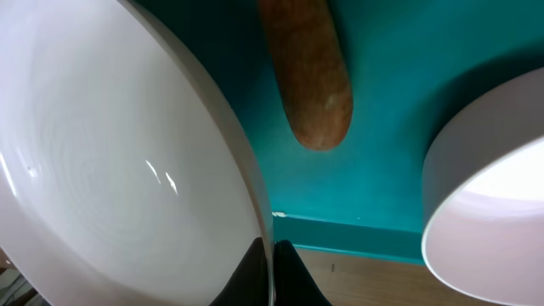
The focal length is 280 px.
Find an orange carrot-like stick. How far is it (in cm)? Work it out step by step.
Location: (308, 76)
Opposite edges: (276, 79), (344, 62)
Size in pixels = √((344 - 276)² + (79 - 62)²) = 70 px
True size ≈ 2.6 cm
Distance from the camera = focal length × true size / size in pixels = 280 × 2.6 / 70 = 10.4 cm
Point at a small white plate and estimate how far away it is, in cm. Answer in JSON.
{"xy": [484, 212], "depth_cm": 15.2}
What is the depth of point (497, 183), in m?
0.143
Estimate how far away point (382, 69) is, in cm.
11.8
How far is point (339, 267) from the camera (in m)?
0.233
